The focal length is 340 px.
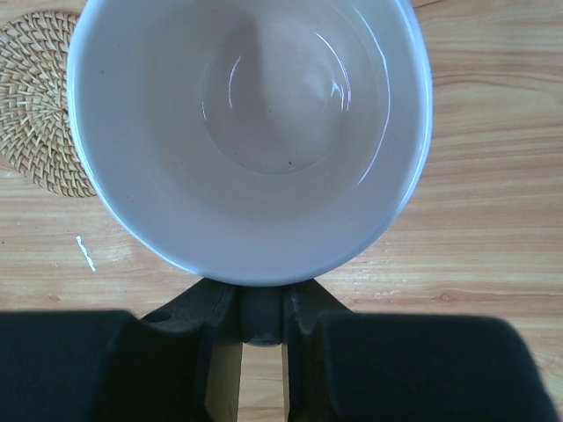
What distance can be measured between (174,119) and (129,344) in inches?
3.80

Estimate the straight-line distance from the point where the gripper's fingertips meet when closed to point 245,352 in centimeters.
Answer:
11.8

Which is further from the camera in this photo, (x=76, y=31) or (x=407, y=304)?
(x=407, y=304)

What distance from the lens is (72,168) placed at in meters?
0.20

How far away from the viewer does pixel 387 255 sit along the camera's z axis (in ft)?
0.66

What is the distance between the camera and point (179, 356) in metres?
0.05

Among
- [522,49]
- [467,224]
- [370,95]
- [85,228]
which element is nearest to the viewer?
[370,95]

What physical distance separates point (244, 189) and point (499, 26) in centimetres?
14.6

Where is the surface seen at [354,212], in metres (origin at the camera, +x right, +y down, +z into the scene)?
(0.021, 0.001, 0.097)

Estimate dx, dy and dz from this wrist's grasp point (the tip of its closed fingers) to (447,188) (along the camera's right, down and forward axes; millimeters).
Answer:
(99, -31, 38)

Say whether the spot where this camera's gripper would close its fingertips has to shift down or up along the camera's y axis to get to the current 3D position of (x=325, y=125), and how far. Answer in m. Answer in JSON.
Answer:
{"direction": "up", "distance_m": 0.055}

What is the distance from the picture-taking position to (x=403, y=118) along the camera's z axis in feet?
0.28

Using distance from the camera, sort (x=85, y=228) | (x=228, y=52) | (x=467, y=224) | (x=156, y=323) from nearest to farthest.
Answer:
(x=156, y=323) < (x=228, y=52) < (x=467, y=224) < (x=85, y=228)

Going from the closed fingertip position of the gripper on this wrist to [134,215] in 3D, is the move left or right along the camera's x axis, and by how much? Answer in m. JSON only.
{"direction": "left", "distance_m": 0.033}

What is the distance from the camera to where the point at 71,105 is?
8.1 cm

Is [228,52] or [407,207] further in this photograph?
[407,207]

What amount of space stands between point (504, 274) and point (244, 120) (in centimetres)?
17.3

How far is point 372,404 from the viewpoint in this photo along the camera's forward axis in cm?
2.8

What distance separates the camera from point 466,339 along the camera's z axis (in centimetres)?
3.2

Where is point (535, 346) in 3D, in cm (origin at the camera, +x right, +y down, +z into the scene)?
(16.0, 8.6, 21.1)

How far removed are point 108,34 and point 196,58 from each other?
4.4 centimetres

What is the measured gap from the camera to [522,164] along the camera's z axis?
0.588ft

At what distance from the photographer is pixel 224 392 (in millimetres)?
75

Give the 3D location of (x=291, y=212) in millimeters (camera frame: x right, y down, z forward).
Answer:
(4, 1, 115)

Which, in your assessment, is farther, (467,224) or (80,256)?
(80,256)

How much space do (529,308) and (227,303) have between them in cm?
20.6
